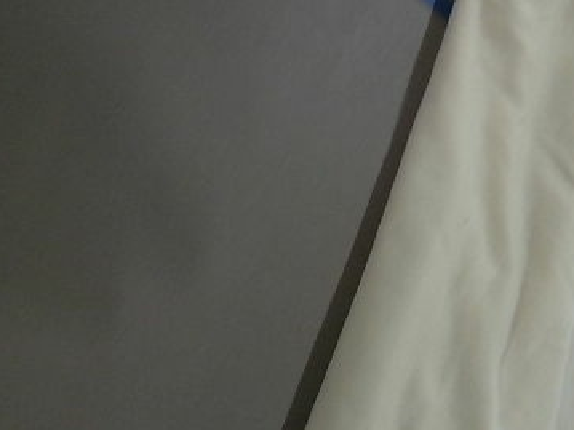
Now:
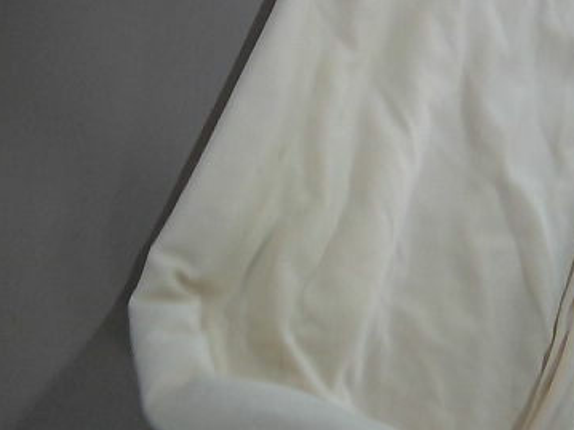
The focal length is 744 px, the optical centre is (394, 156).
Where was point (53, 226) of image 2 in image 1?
[222, 361]
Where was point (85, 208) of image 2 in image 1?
[256, 335]
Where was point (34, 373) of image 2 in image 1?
out of view
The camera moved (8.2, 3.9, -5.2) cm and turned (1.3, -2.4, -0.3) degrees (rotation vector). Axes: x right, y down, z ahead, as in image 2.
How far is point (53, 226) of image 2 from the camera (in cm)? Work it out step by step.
Match in image 1: (222, 361)
Lens distortion: small
Corrected for the turn = (222, 361) rotated by (-1.3, 2.4, 0.3) degrees = (252, 377)
Shift in x = 252 - 53 = 199 px
Pixels from centre = 252 - 394 = -142 px
Depth = (focal length * move right - pixels from centre * move ahead) / shift = (744 * 8.2 - (-142) * (-5.2)) / 199 = (6100.8 - 738.4) / 199 = 5362.4 / 199 = 26.9 cm
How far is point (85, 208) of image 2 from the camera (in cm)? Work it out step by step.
Match in image 1: (256, 335)
Lens distortion: small
Corrected for the turn = (256, 335) rotated by (-1.3, 2.4, 0.3) degrees = (286, 351)
Shift in x = 286 - 85 = 201 px
Pixels from centre = 286 - 394 = -108 px
Depth = (focal length * move right - pixels from centre * move ahead) / shift = (744 * 8.2 - (-108) * (-5.2)) / 201 = (6100.8 - 561.6) / 201 = 5539.2 / 201 = 27.6 cm
